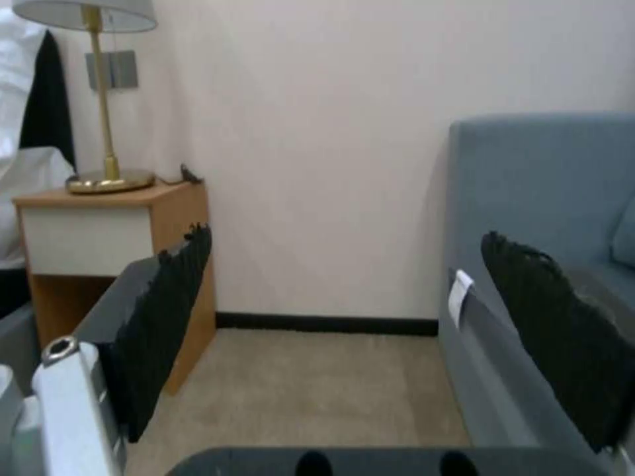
I'm trying to tell which is farther from the camera, the spot at pixel (436, 73) or the spot at pixel (173, 162). The spot at pixel (173, 162).
Report the depth value at the spot at pixel (325, 257). About 45.3 inches.
Distance of the spot at pixel (266, 372) from the lens? About 39.9 inches.
